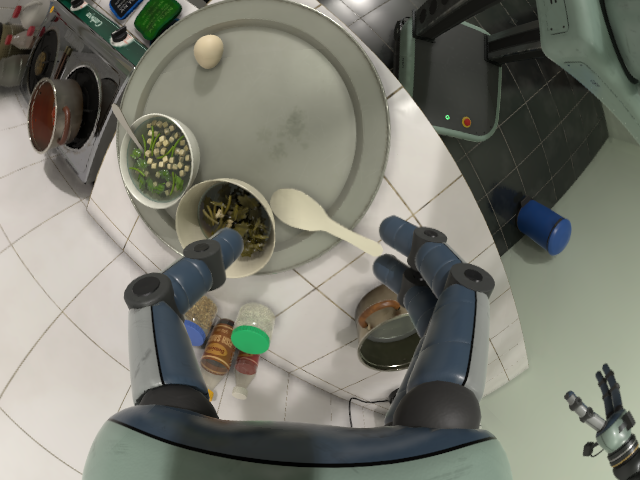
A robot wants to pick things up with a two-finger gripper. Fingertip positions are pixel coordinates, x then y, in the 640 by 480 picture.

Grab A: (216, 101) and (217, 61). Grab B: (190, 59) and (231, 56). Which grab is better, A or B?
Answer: B

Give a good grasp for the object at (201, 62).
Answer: [[199, 71], [225, 34]]

